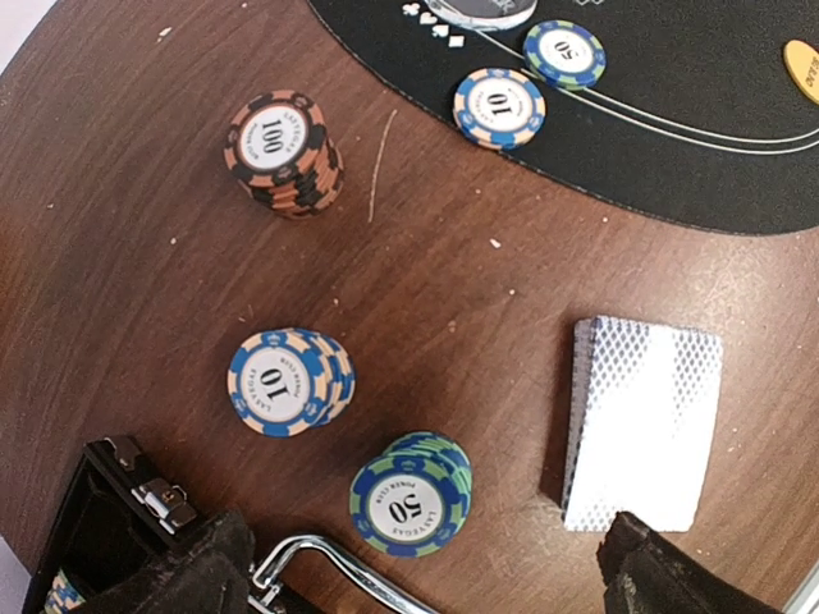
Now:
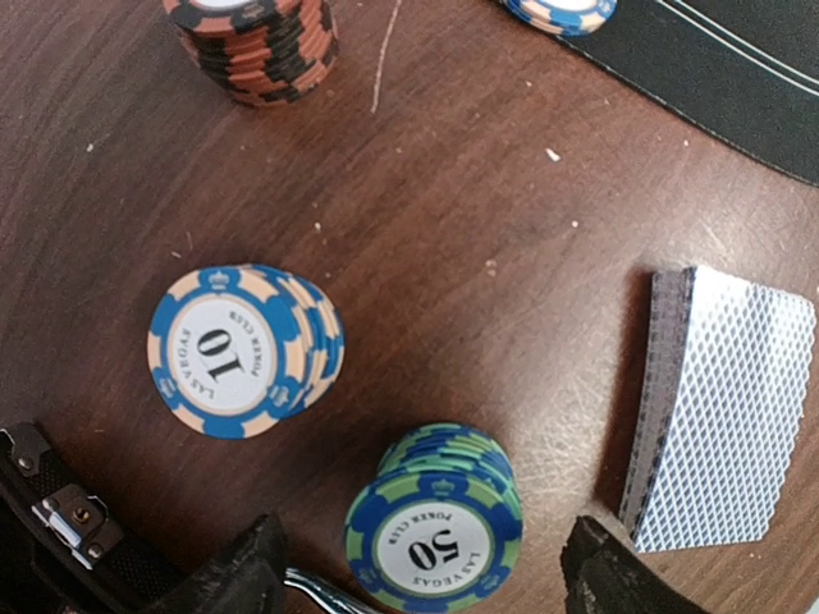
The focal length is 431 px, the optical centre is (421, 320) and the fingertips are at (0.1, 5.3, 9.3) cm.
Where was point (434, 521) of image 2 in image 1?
[404, 488]
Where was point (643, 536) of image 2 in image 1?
[570, 518]
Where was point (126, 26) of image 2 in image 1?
[190, 149]
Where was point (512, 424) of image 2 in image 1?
[471, 433]
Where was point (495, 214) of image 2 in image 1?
[454, 289]
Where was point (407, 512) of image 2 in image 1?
[387, 481]
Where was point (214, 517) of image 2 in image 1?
[265, 500]
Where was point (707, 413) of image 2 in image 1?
[614, 425]
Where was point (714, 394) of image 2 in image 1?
[620, 410]
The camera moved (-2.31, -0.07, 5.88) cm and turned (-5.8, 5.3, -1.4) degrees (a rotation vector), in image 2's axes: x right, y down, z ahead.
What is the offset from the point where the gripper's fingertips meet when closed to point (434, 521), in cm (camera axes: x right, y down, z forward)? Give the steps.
Same point in image 1: (404, 488)
Lens distortion: small
With the camera's turn undone = (404, 488) rotated by (5.8, -5.3, 1.4) degrees = (362, 440)
Shift in y = 440 - 521 = -81 px
Pixels from centre = 440 - 320 = 120 px
Depth = (focal length * move down - pixels from centre * move ahead) / shift = (431 * (-0.07) - 120 * 5.88) / (-81) = (-30.17 - 705.6) / (-81) = -735.77 / (-81) = 9.1 cm
Right of the camera ~ 0.3 cm
Down from the camera ~ 4.6 cm
From the fingertips = (right, down, depth) - fingertips = (0.3, 4.6, 9.1) - (0.1, 5.3, 9.3) = (0.2, -0.7, -0.2) cm
Between the fingers? yes
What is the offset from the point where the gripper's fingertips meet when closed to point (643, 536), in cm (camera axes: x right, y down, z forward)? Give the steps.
Same point in image 1: (570, 518)
Lens distortion: too large to triangulate
Depth by eye ~ 10.5 cm
Right of the camera ~ 6.6 cm
Down from the camera ~ 6.4 cm
From the fingertips = (right, down, depth) - fingertips = (6.6, 6.4, 10.5) - (0.1, 5.3, 9.3) = (6.5, 1.1, 1.2) cm
Between the fingers? no
